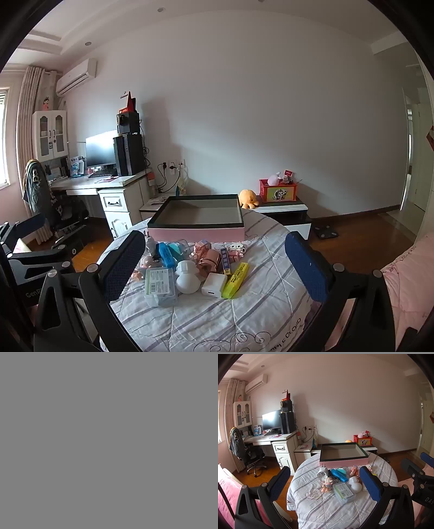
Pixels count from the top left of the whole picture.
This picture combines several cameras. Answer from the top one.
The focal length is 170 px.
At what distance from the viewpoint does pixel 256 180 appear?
5.180ft

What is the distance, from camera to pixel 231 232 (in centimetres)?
43.1

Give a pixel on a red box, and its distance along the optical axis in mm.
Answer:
(276, 190), 1380 mm

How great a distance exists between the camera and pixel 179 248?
14.24 inches

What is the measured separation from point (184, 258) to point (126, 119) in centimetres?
136.4

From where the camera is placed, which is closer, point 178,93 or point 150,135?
point 178,93

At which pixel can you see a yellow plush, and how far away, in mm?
[247, 199], 1339 mm

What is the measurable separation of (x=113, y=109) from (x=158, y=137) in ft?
2.317

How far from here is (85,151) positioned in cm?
166.0

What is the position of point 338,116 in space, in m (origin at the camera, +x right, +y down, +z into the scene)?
(1.347, -0.750, 1.314)

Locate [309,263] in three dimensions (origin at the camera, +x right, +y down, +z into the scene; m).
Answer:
(0.053, 0.043, 0.074)

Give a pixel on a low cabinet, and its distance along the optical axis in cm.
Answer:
[284, 214], 131.0 cm

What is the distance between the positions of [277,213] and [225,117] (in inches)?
37.92

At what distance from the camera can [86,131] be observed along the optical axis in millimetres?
1592

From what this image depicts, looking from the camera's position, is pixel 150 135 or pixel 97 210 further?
pixel 97 210

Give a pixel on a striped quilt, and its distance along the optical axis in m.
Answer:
[261, 304], 0.234 m

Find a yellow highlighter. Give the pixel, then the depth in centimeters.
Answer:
(236, 280), 28.8 centimeters

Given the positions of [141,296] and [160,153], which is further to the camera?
[160,153]

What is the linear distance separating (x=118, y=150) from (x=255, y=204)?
125.5 cm

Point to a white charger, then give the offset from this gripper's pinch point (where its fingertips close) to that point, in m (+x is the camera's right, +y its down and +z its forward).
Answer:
[213, 284], offset (-0.002, 0.150, 0.146)

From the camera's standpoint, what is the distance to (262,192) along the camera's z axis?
145.1 centimetres

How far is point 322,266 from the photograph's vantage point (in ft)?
0.216

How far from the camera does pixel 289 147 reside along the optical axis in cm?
146.8
